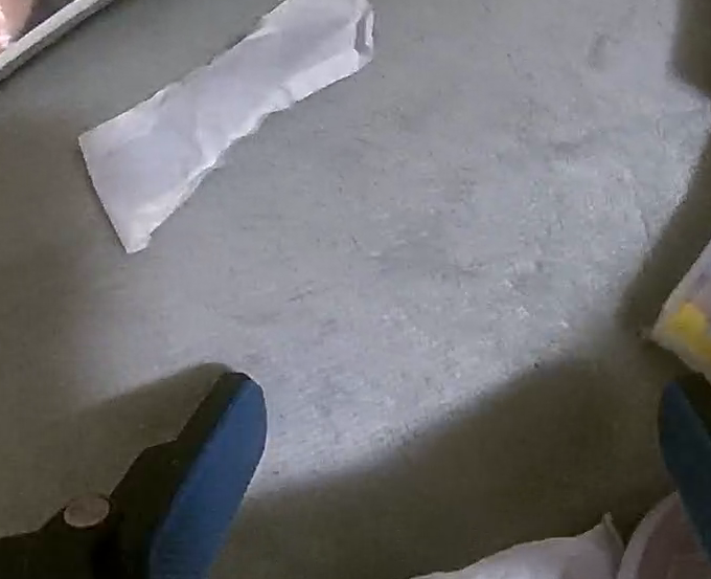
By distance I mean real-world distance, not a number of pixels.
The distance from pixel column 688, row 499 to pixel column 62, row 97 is 15 cm.
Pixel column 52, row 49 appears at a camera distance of 13 cm.
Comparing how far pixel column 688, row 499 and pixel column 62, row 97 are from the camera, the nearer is pixel column 688, row 499.
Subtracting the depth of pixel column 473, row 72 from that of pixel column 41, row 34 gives -3 cm.
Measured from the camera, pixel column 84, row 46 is 14 cm away.
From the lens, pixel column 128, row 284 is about 13 cm away.
